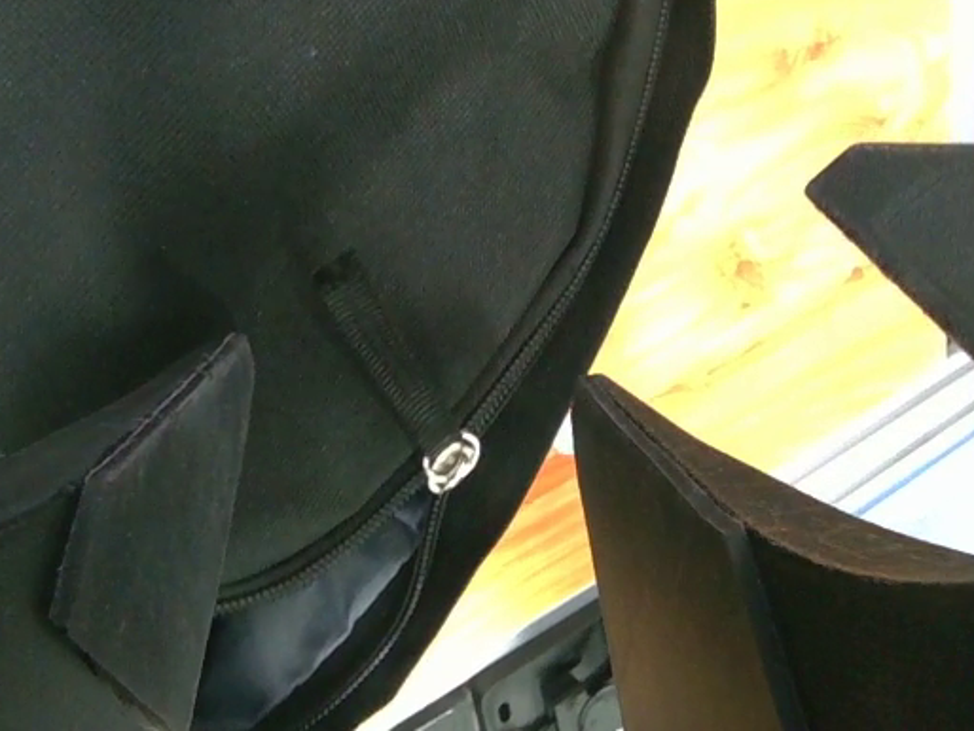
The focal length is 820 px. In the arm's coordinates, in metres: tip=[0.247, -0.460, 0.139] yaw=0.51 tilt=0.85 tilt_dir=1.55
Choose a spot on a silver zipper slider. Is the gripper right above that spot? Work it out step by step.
Silver zipper slider: at (451, 463)
Where the gripper would land: (384, 374)
Error right in the image ~ 0.016 m
Error up in the image ~ -0.022 m
Image right, in the arm's axes = (cos(yaw), sin(yaw)) = (cos(0.51), sin(0.51)) = (0.873, 0.488)
Image up, in the arm's axes = (-sin(yaw), cos(yaw)) = (-0.488, 0.873)
Move = error right * image right + error up * image up = 0.016 * (0.873, 0.488) + (-0.022) * (-0.488, 0.873) = (0.025, -0.011) m
New position = tip + move = (0.247, -0.460) + (0.025, -0.011) = (0.272, -0.471) m
Distance to move = sqrt(0.025**2 + (-0.011)**2) = 0.027 m
Lined up (within 0.02 m)? 0.027 >= 0.02, so no
